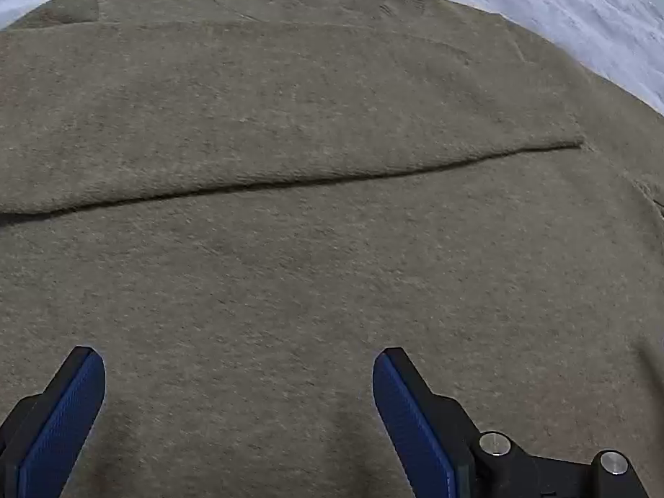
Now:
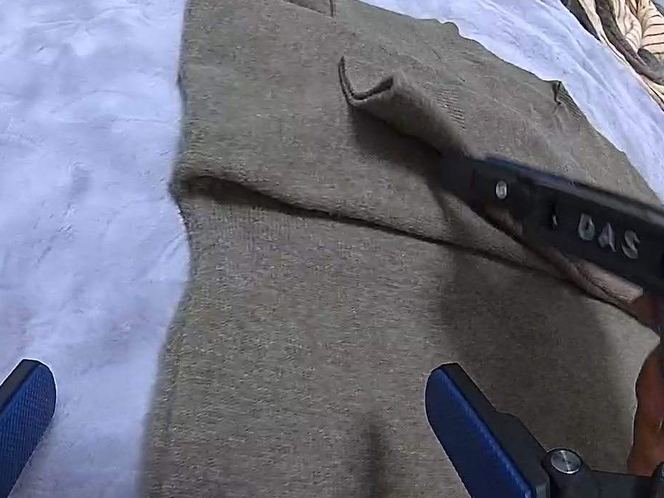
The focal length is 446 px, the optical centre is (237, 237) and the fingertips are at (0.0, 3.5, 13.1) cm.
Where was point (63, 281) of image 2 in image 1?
out of view
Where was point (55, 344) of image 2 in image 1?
out of view
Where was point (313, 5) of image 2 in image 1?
[80, 16]
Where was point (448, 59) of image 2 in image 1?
[231, 2]
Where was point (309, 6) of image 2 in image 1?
[75, 19]
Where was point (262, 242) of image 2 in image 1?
[16, 251]
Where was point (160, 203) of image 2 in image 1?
out of view
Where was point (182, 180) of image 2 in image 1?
out of view
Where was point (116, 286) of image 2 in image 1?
out of view
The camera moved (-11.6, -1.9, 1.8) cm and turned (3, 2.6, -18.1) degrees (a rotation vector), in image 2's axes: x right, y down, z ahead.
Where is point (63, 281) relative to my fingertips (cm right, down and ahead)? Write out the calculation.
In image 1: out of view, so can't triangulate
Estimated depth ≈ 13.9 cm
Right of the camera ≈ -5.8 cm
Down from the camera ≈ 1.5 cm
From the fingertips = (right, down, depth) - fingertips = (-5.8, 1.5, 13.9) - (0.0, 3.5, 13.1) = (-5.8, -2.0, 0.8) cm
Would the fingertips close on that exact spot? no
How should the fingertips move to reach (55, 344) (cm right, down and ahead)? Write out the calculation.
In image 1: out of view, so can't triangulate
Estimated depth ≈ 12.7 cm
Right of the camera ≈ -5.6 cm
Down from the camera ≈ 3.3 cm
From the fingertips = (right, down, depth) - fingertips = (-5.6, 3.3, 12.7) - (0.0, 3.5, 13.1) = (-5.6, -0.2, -0.4) cm
Would the fingertips close on that exact spot? no
